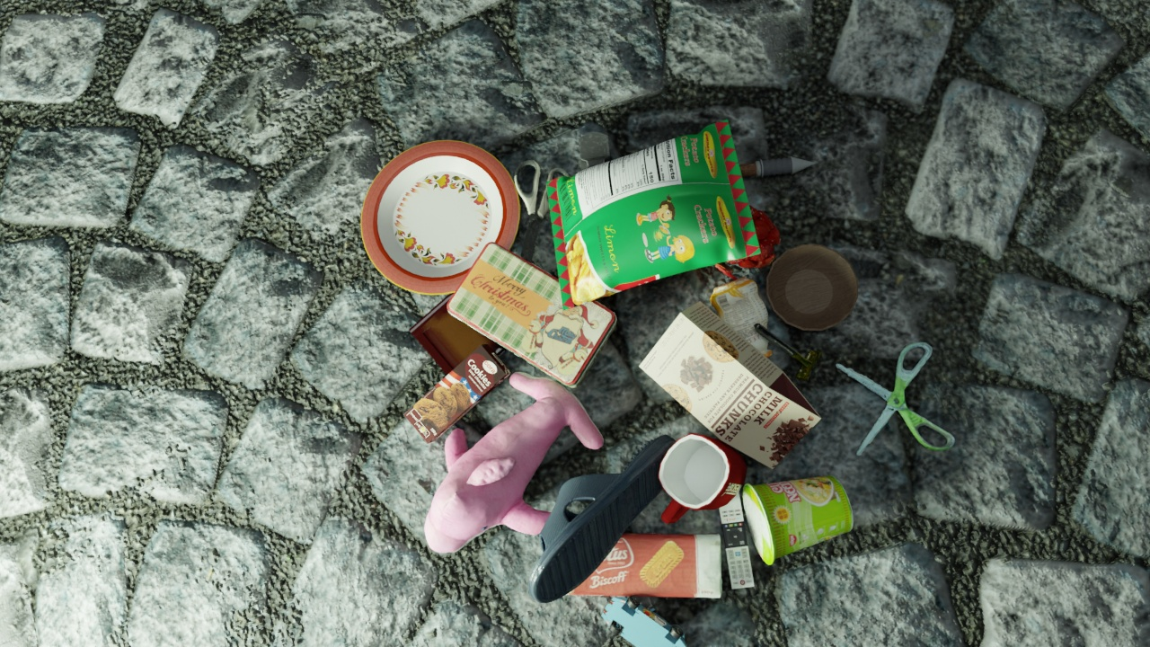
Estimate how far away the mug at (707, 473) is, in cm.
100.8
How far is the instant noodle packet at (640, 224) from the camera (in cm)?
104.0
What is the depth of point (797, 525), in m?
0.950
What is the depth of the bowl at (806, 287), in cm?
108.3
